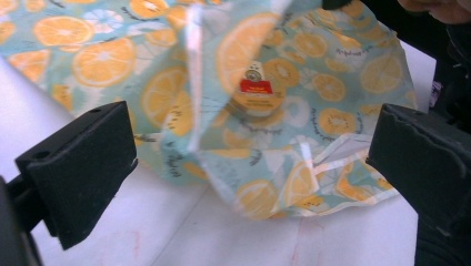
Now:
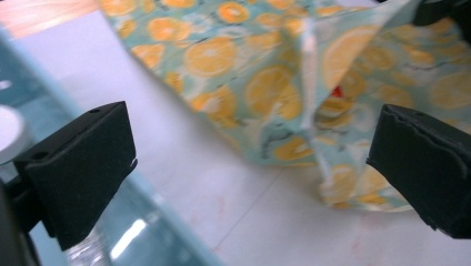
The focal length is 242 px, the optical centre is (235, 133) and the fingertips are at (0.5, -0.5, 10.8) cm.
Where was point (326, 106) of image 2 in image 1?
[252, 106]
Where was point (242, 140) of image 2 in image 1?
[153, 158]
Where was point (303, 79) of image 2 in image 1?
[191, 84]
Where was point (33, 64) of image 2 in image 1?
out of view
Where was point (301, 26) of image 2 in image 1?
[186, 16]
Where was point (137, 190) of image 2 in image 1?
out of view
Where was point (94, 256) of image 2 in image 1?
out of view
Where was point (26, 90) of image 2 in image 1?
out of view
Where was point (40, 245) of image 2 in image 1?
out of view
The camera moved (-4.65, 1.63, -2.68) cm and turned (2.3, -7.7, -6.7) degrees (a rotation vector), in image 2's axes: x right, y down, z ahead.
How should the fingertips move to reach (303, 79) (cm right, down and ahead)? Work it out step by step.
In image 1: (191, 84)
Lens distortion: small
Without the rotation = (191, 84) rotated by (-2.3, 7.7, 6.7) degrees = (229, 92)
Shift in x = 229 − 303 = -74 px
Pixels from centre = 229 − 235 = -6 px
Depth = (focal length × move right − pixels from centre × move ahead) ÷ shift = (242 × (-4.65) − (-6) × (-2.68)) ÷ (-74) = (-1125.3 − 16.08) ÷ (-74) = -1141.38 ÷ (-74) = 15.4 cm
Right of the camera = (x − centre x) × depth ÷ focal length = (303 − 235) × 15.4 ÷ 242 = 4.3 cm
Down from the camera = (y − centre y) × depth ÷ focal length = (79 − 133) × 15.4 ÷ 242 = -3.4 cm
From the fingertips = (right, down, depth) − fingertips = (4.3, -3.4, 15.4) − (0.5, -0.5, 10.8) = (3.8, -2.9, 4.6) cm
Between the fingers? no
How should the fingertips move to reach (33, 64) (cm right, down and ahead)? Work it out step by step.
In image 1: out of view, so can't triangulate
Depth by eye ≈ 15.2 cm
Right of the camera = (x − centre x) × depth ÷ focal length = (33 − 235) × 15.2 ÷ 242 = -12.7 cm
Down from the camera = (y − centre y) × depth ÷ focal length = (64 − 133) × 15.2 ÷ 242 = -4.3 cm
From the fingertips = (right, down, depth) − fingertips = (-12.7, -4.3, 15.2) − (0.5, -0.5, 10.8) = (-13.2, -3.8, 4.4) cm
Between the fingers? no
